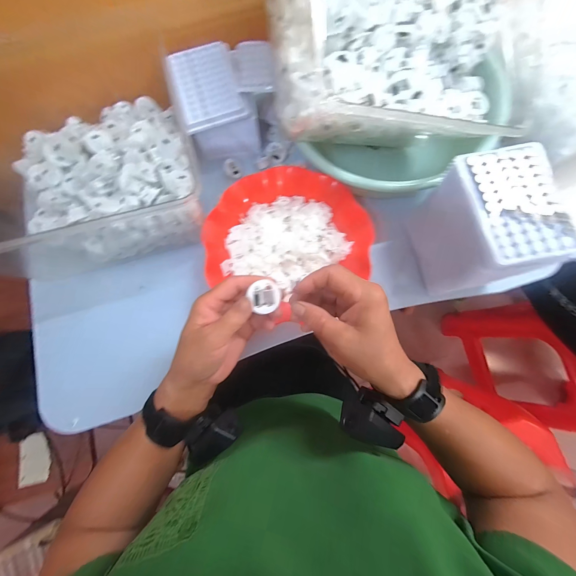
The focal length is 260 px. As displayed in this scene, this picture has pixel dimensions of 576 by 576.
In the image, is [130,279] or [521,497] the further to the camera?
[130,279]

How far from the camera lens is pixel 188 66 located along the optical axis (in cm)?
38.3

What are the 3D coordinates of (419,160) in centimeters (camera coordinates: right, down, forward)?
(22.2, -21.6, 44.1)

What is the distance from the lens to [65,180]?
37.5 centimetres

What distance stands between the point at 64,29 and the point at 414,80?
0.534m

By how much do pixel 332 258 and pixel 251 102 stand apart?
0.845 ft

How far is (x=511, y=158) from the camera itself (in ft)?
0.933

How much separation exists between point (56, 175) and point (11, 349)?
0.359 metres

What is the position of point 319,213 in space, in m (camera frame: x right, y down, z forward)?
(0.046, -0.110, 0.387)

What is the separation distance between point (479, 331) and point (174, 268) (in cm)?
99.9

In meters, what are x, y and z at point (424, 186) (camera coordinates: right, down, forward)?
(0.173, -0.129, 0.331)

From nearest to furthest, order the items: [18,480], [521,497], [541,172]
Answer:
[521,497], [541,172], [18,480]

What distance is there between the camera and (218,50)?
392 millimetres

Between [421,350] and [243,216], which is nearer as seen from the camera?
[243,216]

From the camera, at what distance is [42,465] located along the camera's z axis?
0.502 meters

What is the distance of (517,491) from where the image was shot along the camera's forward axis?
9.31 inches

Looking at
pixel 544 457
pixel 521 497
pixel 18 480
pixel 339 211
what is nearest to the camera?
pixel 521 497

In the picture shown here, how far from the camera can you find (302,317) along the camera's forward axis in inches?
9.41

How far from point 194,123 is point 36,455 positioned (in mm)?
668

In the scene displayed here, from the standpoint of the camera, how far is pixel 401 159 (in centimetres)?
45.3

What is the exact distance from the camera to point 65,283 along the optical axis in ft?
1.315

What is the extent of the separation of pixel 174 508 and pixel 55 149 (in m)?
0.461

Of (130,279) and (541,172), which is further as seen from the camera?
(130,279)
